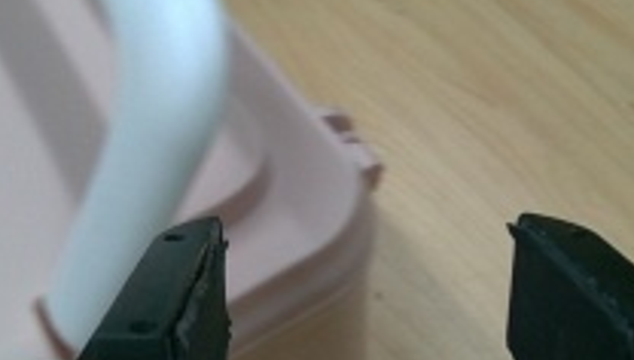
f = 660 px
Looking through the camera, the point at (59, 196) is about 21.3 cm away.
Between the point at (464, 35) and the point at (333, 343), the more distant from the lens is the point at (464, 35).
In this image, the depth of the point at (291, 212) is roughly 18.9 cm.
